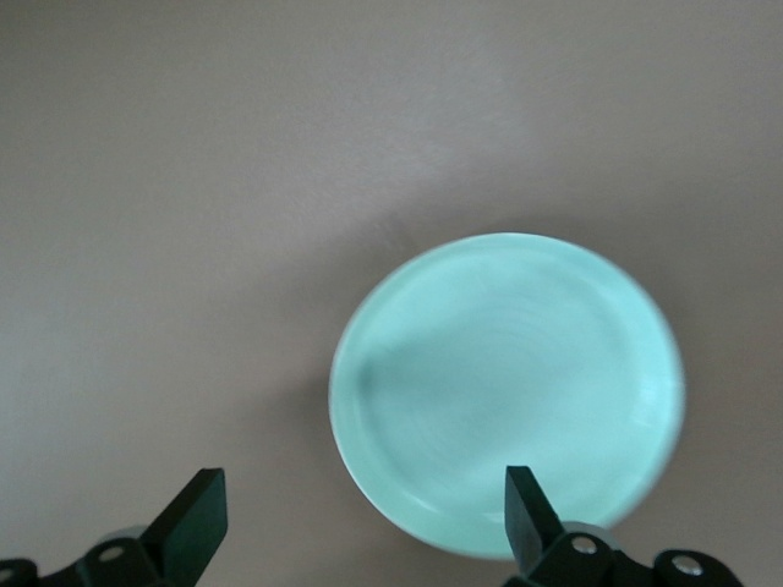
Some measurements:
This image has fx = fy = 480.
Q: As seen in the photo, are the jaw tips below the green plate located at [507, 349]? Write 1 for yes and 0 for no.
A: 1
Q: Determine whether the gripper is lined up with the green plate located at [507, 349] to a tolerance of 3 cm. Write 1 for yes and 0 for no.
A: 0
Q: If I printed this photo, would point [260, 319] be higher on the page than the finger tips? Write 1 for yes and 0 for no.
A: 1
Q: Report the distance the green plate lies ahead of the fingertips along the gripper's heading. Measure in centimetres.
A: About 9.5 cm
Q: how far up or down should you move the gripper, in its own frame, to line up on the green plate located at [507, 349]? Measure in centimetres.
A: Up by 2.7 cm
